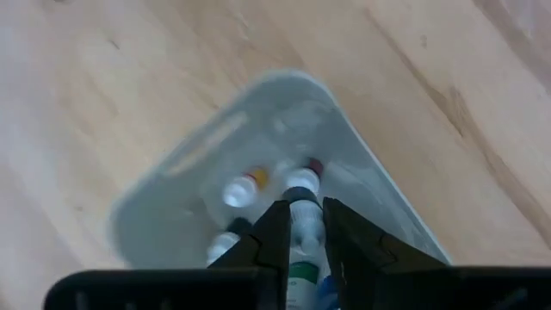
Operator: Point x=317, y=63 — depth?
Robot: Around 7.2 in.
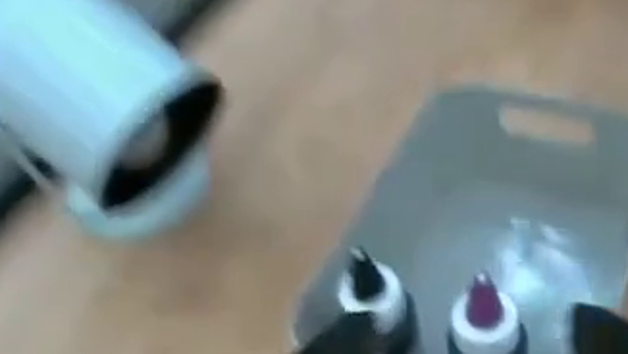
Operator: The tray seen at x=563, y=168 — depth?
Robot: Around 14.8 in.
